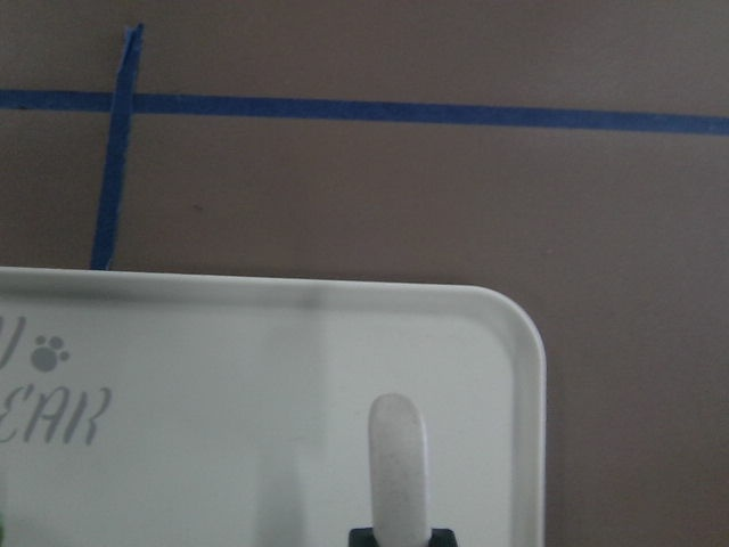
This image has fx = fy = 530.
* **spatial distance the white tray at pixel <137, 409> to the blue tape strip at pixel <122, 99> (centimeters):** 14.6
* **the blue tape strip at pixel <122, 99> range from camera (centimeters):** 25.4
